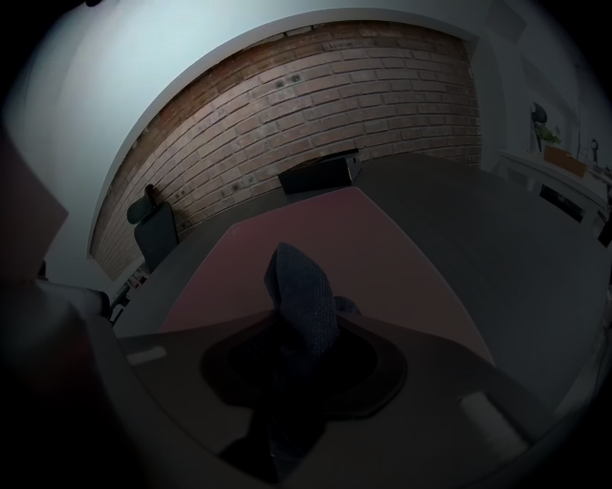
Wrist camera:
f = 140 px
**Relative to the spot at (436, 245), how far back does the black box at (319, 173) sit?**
approximately 27.7 cm

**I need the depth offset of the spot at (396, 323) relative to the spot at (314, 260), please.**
approximately -9.6 cm

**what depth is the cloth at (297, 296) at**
approximately 8.6 cm

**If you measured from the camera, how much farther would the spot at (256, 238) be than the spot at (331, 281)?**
approximately 15.2 cm

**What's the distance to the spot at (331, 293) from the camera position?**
approximately 8.8 cm

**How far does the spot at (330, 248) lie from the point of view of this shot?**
approximately 20.4 cm

